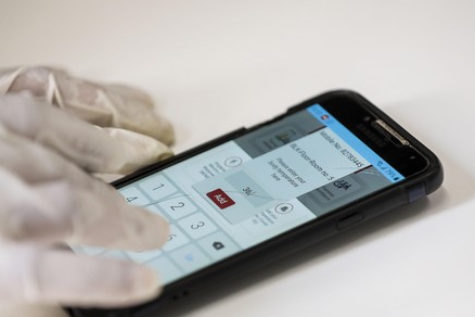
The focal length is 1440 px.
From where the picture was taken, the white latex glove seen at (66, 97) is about 51 cm away.
